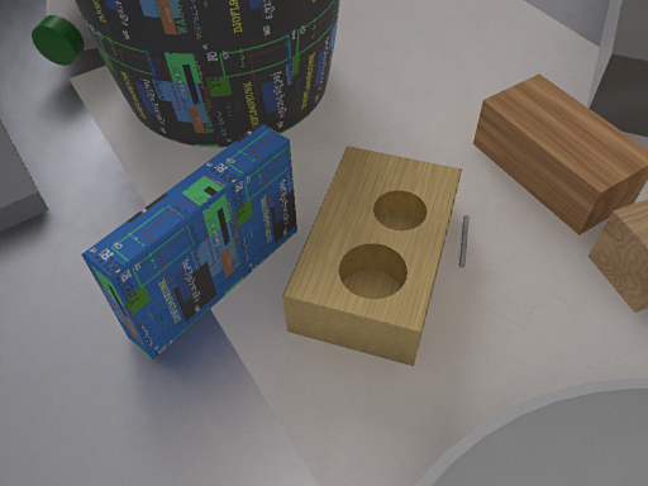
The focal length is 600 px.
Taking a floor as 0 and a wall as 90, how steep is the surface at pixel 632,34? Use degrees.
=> 0 degrees.
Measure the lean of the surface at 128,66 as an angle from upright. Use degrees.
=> 6 degrees.
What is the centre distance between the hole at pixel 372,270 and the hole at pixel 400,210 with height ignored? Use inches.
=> 1.6 inches.
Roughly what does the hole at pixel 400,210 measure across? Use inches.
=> 1.0 inches.
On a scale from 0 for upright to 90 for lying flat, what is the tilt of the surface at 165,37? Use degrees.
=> 3 degrees.
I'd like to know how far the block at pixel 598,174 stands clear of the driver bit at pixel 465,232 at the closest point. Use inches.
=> 1.7 inches.
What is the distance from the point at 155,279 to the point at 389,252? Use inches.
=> 4.3 inches.
